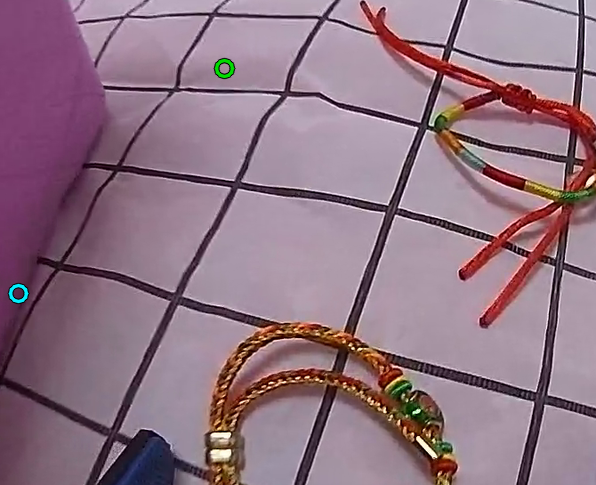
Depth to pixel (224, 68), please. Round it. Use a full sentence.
Relative to the camera, pixel (224, 68) sits at a depth of 19 cm.
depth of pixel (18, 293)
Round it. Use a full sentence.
Pixel (18, 293) sits 15 cm from the camera.
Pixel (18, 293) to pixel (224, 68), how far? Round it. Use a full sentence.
The real-world distance between pixel (18, 293) and pixel (224, 68) is approximately 10 cm.
